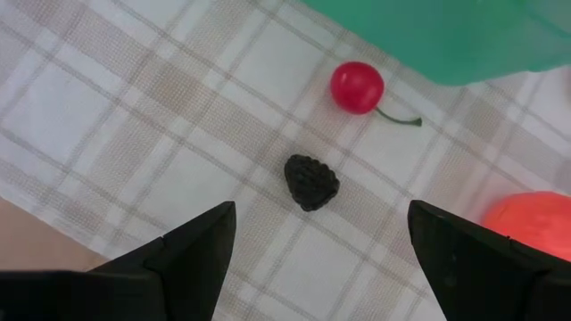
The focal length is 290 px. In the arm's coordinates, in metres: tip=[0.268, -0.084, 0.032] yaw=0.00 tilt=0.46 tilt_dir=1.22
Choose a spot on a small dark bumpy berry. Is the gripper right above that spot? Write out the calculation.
Small dark bumpy berry: pixel (312, 179)
Spot straight below the gripper: (302, 209)
Error right in the image: about 0.004 m
Error up in the image: about 0.013 m
Image right, in the arm's axes = (cos(yaw), sin(yaw)) = (cos(0.00), sin(0.00)) = (1.000, 0.000)
Image up, in the arm's axes = (-sin(yaw), cos(yaw)) = (0.000, 1.000)
Move = error right * image right + error up * image up = 0.004 * (1.000, 0.000) + 0.013 * (0.000, 1.000) = (0.004, 0.013) m
Goal = tip + move = (0.268, -0.084) + (0.004, 0.013) = (0.272, -0.071) m
Length of the move = sqrt(0.004^2 + 0.013^2) = 0.014 m
Lined up (within 0.02 m)? 0.014 < 0.02, so yes
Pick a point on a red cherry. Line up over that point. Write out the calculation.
Red cherry: pixel (358, 84)
Spot straight below the gripper: (302, 209)
Error right in the image: about 0.024 m
Error up in the image: about 0.057 m
Image right, in the arm's axes = (cos(yaw), sin(yaw)) = (cos(0.00), sin(0.00)) = (1.000, 0.000)
Image up, in the arm's axes = (-sin(yaw), cos(yaw)) = (0.000, 1.000)
Move = error right * image right + error up * image up = 0.024 * (1.000, 0.000) + 0.057 * (0.000, 1.000) = (0.024, 0.057) m
Goal = tip + move = (0.268, -0.084) + (0.024, 0.057) = (0.292, -0.027) m
Length of the move = sqrt(0.024^2 + 0.057^2) = 0.062 m
Lined up already (within 0.02 m)? 0.062 >= 0.02, so no
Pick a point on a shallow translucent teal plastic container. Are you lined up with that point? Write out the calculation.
Shallow translucent teal plastic container: pixel (467, 40)
Spot straight below the gripper: (302, 209)
Error right in the image: about 0.059 m
Error up in the image: about 0.067 m
Image right, in the arm's axes = (cos(yaw), sin(yaw)) = (cos(0.00), sin(0.00)) = (1.000, 0.000)
Image up, in the arm's axes = (-sin(yaw), cos(yaw)) = (0.000, 1.000)
Move = error right * image right + error up * image up = 0.059 * (1.000, 0.000) + 0.067 * (0.000, 1.000) = (0.059, 0.067) m
Goal = tip + move = (0.268, -0.084) + (0.059, 0.067) = (0.327, -0.017) m
Length of the move = sqrt(0.059^2 + 0.067^2) = 0.089 m
Lined up (within 0.02 m)? 0.089 >= 0.02, so no
